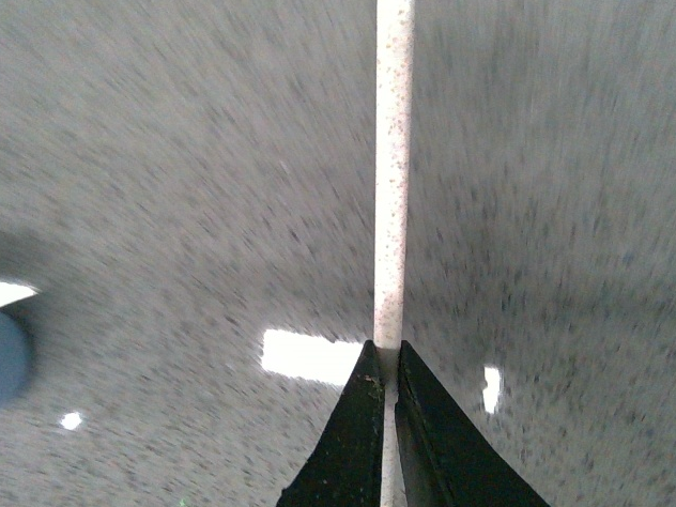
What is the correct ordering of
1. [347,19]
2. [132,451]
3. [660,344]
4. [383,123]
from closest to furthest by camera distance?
1. [383,123]
2. [660,344]
3. [347,19]
4. [132,451]

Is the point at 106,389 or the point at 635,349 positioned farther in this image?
the point at 106,389

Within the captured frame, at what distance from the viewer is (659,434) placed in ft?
0.532

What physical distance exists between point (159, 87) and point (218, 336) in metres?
0.128

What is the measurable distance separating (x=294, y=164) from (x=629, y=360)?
0.162 meters

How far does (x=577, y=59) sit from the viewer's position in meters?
0.171

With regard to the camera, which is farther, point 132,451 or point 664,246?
point 132,451

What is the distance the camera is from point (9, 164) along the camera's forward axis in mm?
233

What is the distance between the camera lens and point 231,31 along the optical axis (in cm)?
20.6

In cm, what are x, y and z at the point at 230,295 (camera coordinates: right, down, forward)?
(-5.1, 2.0, 20.3)

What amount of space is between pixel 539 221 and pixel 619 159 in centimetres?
3.8

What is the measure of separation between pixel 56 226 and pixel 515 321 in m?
0.232

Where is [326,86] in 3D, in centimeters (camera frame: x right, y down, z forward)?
(-0.5, -7.6, 19.5)

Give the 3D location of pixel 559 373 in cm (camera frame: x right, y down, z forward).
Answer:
(9.0, 4.9, 17.1)

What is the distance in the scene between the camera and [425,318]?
0.600 ft

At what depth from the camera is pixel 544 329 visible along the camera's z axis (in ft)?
0.564

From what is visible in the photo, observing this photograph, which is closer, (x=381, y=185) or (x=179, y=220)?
(x=381, y=185)

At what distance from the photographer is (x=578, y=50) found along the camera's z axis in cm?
17.1

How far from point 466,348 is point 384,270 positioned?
0.353ft

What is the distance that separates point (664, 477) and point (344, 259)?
0.151 meters

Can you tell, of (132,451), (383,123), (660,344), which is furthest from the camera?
(132,451)

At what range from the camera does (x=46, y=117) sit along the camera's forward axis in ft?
0.748

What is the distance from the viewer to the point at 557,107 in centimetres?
17.3
